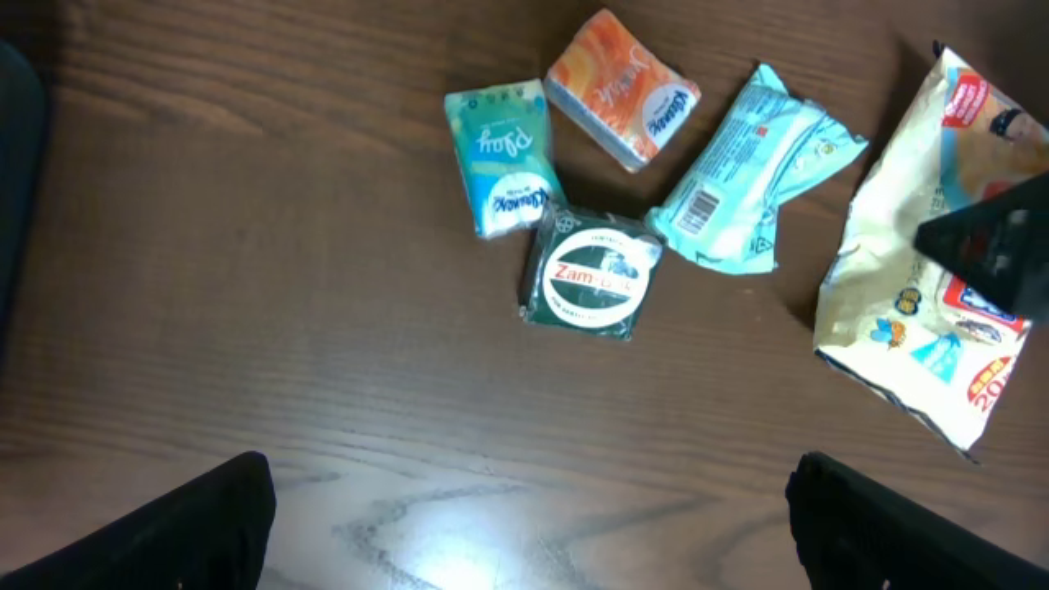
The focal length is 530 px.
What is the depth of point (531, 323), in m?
0.31
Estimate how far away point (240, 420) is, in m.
0.29
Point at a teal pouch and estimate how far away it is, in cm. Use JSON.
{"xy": [754, 164], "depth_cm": 28.9}
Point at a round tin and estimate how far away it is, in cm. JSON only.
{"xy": [594, 274], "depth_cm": 27.5}
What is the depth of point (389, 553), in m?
0.30
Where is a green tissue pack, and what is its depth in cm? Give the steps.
Pixel: (497, 159)
Opposite edges: (492, 87), (524, 227)
Size in pixels = sqrt((524 - 492)^2 + (227 - 87)^2) = 144 px
Actual size ≈ 7.4 cm
Depth = focal length * actual size / size in pixels = 530 * 7.4 / 144 = 27.2 cm
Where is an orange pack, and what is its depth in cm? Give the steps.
Pixel: (623, 90)
Opposite edges: (567, 47), (670, 136)
Size in pixels = sqrt((670 - 567)^2 + (136 - 47)^2) = 136 px
Actual size ≈ 7.3 cm
Depth = focal length * actual size / size in pixels = 530 * 7.3 / 136 = 28.4 cm
